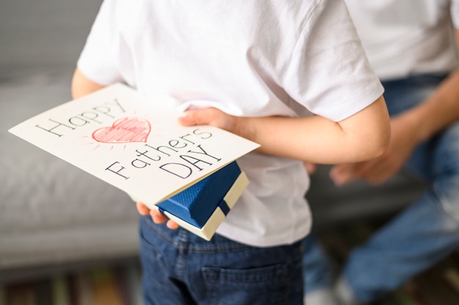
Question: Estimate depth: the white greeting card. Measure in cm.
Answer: About 71.8cm

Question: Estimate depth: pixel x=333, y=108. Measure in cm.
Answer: About 69.7cm

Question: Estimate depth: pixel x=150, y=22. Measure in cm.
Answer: About 72.6cm

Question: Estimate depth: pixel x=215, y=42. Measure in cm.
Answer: About 71.0cm

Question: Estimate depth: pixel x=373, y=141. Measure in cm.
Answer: About 70.9cm

